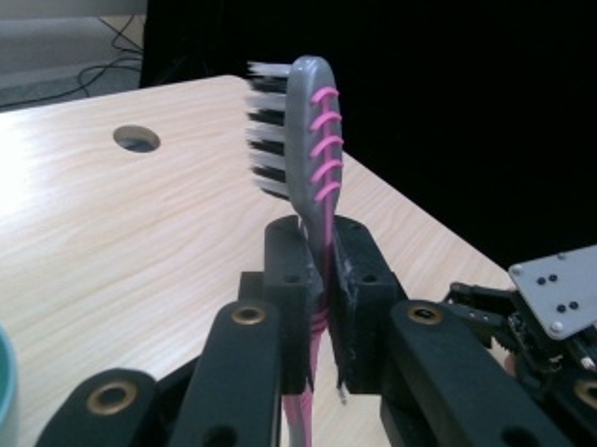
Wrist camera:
How far does the camera sit from the spot at (x=57, y=36) in feet?
~5.3 feet
I need to know which is nearer the camera, the spot at (x=252, y=21) or the spot at (x=136, y=80).
the spot at (x=252, y=21)
What distance separates the spot at (x=467, y=198) from the camera in feet?
~3.3 feet
Does the spot at (x=337, y=272) lie farther from the camera than the spot at (x=34, y=55)?
no
Please estimate how far the spot at (x=386, y=287) lies from the spot at (x=34, y=55). Give it in feet.
~6.3 feet
